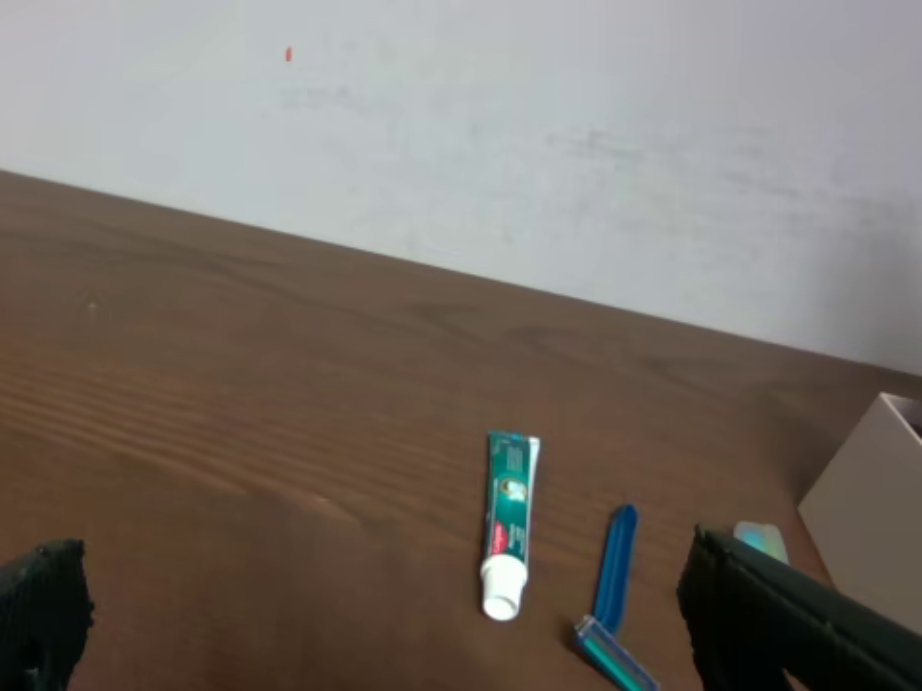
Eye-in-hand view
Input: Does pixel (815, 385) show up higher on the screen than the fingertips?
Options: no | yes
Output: yes
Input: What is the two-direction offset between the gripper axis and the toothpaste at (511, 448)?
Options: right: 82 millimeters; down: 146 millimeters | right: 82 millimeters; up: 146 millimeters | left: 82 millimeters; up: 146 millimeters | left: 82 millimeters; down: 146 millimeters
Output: right: 82 millimeters; down: 146 millimeters
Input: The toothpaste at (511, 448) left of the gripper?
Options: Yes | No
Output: No
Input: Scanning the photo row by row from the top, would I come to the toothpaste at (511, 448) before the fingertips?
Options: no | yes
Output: yes
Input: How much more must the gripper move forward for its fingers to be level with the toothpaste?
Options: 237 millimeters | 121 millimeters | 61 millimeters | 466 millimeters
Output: 237 millimeters
